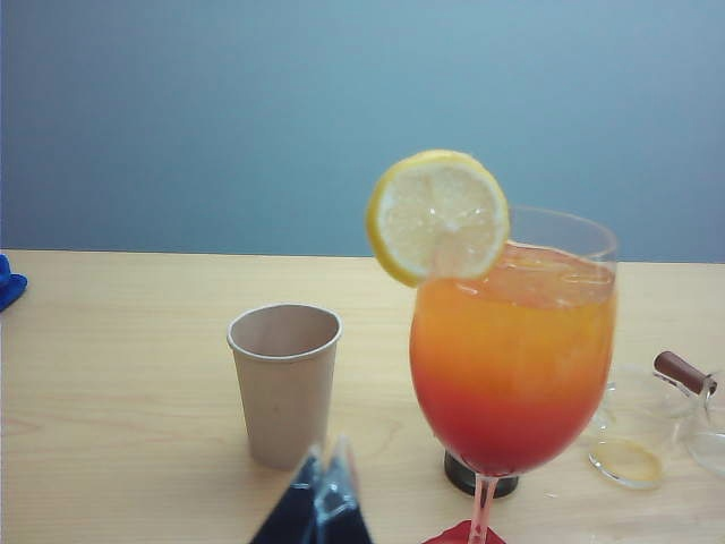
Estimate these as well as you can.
> Compare the paper cup with the goblet: which one is closer to the camera?
the goblet
> Next, the distance between the paper cup at pixel (284, 380) and the goblet at pixel (515, 363).
17.7 cm
> How wide is the lemon slice from the gripper's point of view?
5.3 cm
> Is the paper cup small enough across to fit a 10 cm opening?
yes
> How much length does the paper cup have?
11.1 cm
